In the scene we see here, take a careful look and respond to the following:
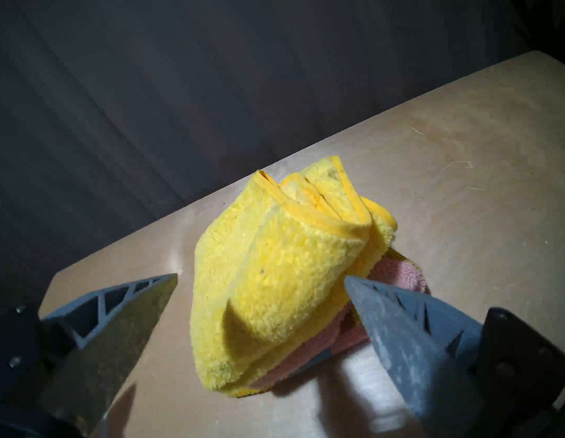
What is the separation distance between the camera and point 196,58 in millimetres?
745

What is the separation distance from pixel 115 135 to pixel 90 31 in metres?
0.38

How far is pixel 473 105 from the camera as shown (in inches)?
12.96

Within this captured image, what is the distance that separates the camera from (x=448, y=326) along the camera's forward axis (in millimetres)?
71

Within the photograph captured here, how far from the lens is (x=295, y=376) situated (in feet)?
0.72

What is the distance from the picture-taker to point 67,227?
3.660 ft

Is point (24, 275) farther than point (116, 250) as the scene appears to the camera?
Yes

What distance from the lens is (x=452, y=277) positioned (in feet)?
0.71

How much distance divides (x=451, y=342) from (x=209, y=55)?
3.028 ft

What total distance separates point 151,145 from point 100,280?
2.135ft

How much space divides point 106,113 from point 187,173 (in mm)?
384

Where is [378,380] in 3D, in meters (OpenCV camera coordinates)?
(0.076, 0.127, 0.192)

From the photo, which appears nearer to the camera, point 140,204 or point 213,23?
point 213,23

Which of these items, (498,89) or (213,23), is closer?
(498,89)

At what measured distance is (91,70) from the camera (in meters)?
0.70

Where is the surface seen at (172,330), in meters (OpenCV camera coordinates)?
(-0.137, 0.143, 0.304)

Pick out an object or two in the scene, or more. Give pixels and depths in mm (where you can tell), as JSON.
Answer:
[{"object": "folded pink towel", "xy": [396, 271], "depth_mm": 188}, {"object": "folded bright yellow towel", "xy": [274, 267]}]

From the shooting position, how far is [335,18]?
0.71m
